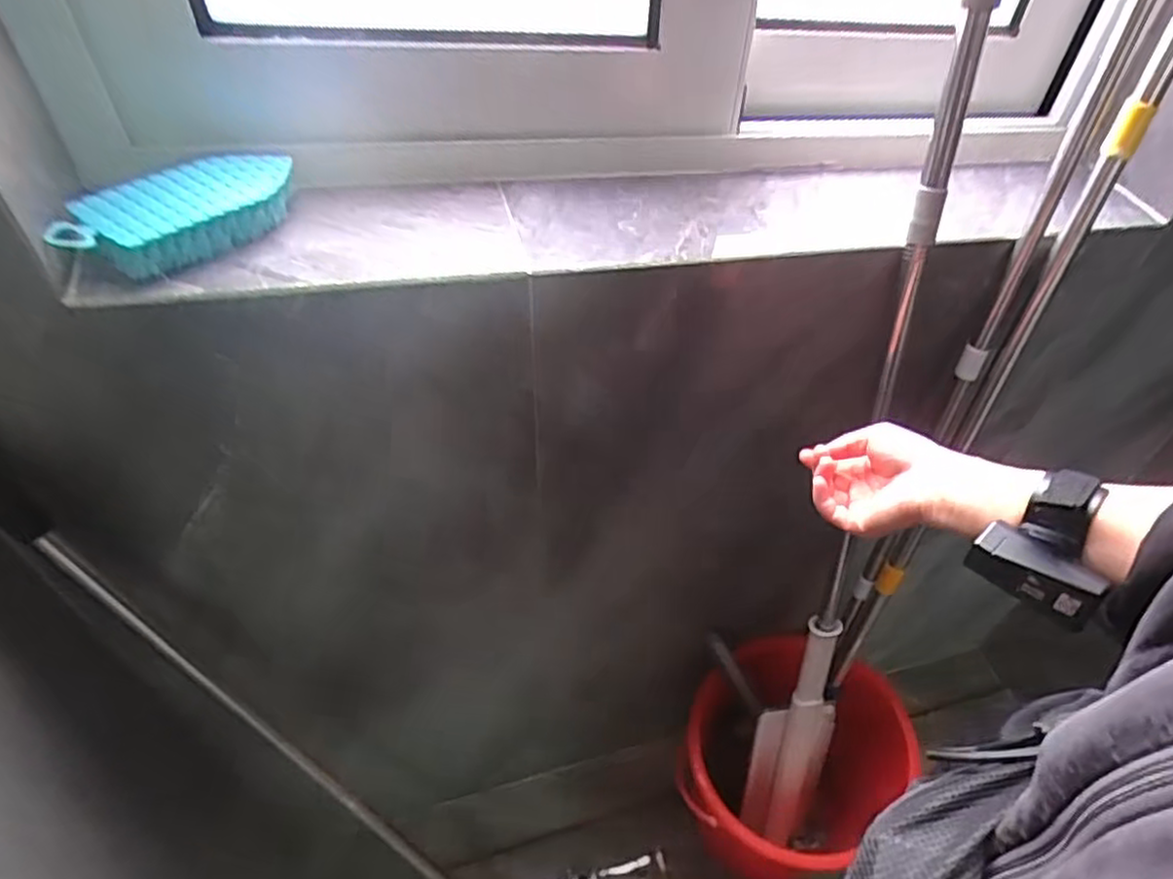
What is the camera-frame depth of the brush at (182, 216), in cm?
45.2
